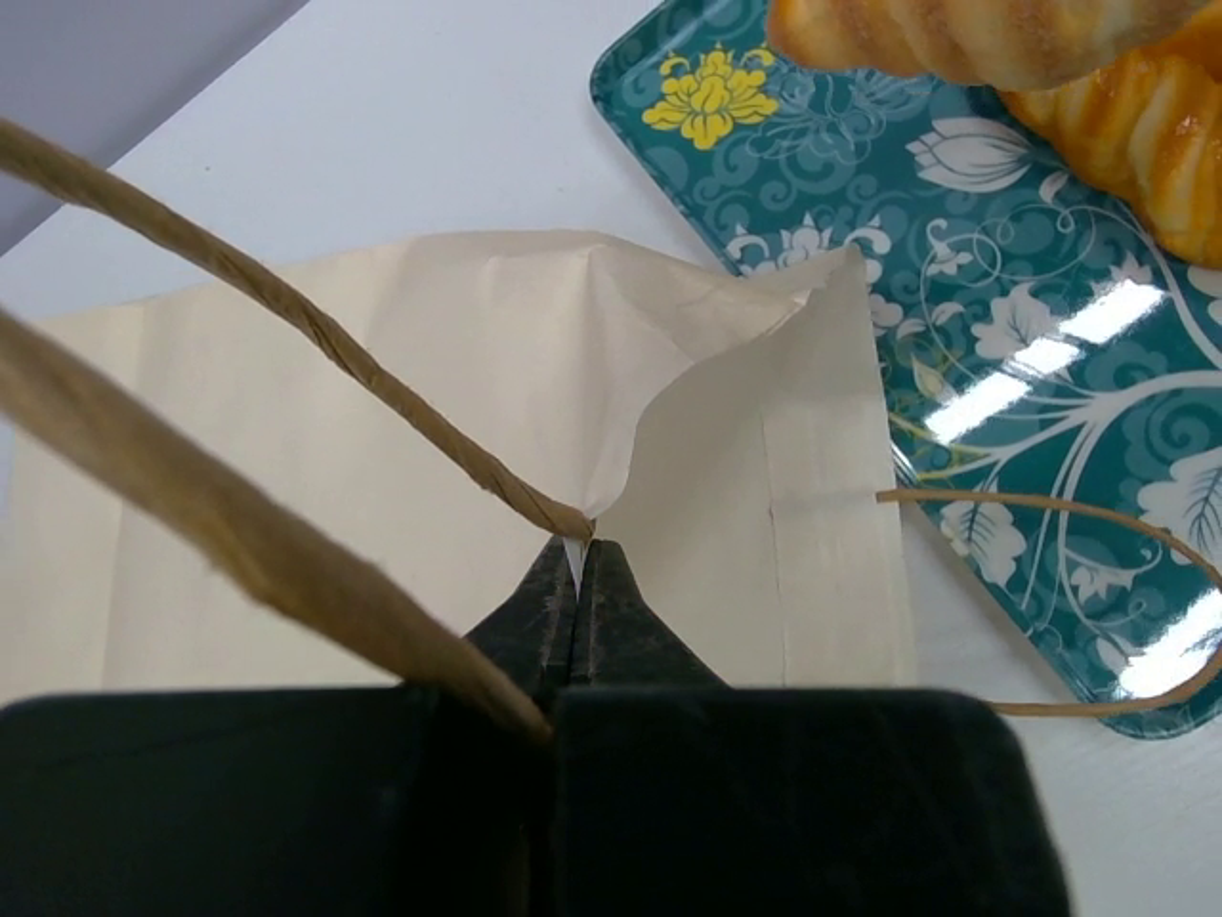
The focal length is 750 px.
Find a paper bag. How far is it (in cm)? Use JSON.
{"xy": [575, 352], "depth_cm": 30.8}
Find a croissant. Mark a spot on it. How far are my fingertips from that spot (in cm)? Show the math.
Where the fingertips would meet: at (587, 550), depth: about 14.9 cm
Croissant: at (999, 42), depth: about 17.3 cm
Forward = object depth - fingertip depth = 17.3 - 14.9 = 2.4 cm
Right of the fingertips: about 9.6 cm
Down from the fingertips: about -11.6 cm
Total distance = sqrt(forward^2 + right^2 + down^2) = sqrt(2.4^2 + 9.6^2 + (-11.6)^2) = 15.2 cm
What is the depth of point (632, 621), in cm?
9.9
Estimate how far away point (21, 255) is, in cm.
46.7
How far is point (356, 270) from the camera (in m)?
0.39
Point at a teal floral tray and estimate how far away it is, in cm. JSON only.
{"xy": [1051, 348], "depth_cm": 30.1}
